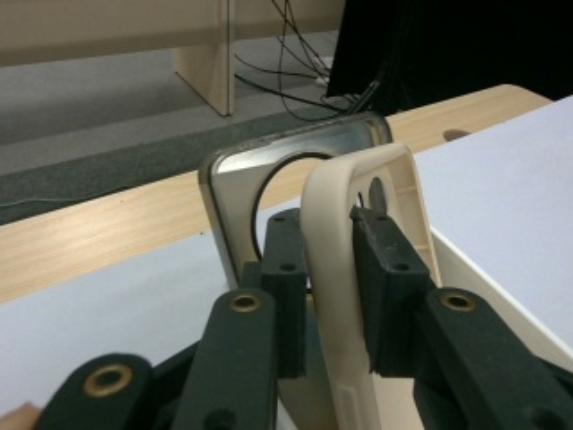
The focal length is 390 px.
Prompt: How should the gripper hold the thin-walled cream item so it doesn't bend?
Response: Gently, with a light grip

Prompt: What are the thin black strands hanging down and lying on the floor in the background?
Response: Cables

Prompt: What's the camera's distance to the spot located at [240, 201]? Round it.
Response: 12 cm

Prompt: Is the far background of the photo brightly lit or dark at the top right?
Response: Dark

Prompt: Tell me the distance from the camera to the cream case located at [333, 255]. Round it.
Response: 9 cm

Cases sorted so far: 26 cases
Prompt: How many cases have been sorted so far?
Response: 26 cases

